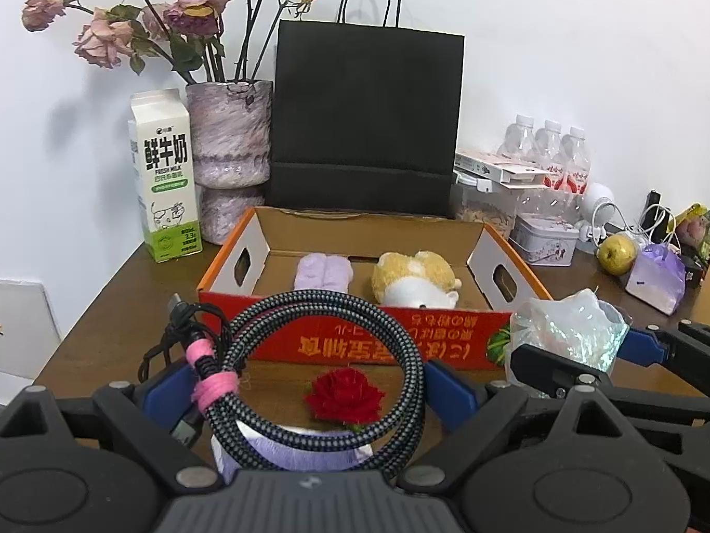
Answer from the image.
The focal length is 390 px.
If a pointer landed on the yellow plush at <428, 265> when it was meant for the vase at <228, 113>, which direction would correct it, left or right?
left
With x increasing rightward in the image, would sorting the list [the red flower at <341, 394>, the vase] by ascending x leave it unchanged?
no
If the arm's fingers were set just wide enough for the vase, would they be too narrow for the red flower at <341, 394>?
no
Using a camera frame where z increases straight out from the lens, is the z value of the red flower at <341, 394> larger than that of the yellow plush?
no
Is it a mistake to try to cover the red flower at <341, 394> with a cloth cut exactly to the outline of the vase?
no
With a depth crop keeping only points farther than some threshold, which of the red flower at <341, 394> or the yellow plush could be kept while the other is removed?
the yellow plush
